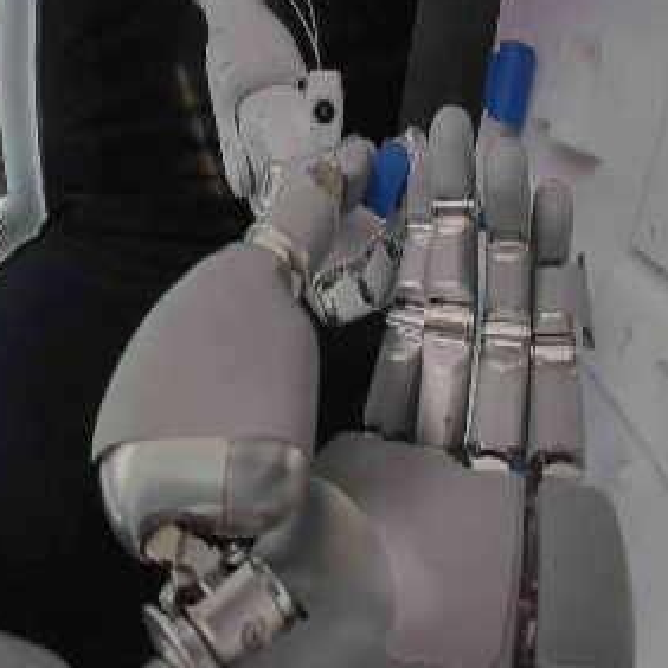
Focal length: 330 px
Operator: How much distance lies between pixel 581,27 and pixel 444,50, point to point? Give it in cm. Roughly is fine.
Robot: 30 centimeters
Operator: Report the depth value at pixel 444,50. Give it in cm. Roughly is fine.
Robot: Close to 37 centimeters.
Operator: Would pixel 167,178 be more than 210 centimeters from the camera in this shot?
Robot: No
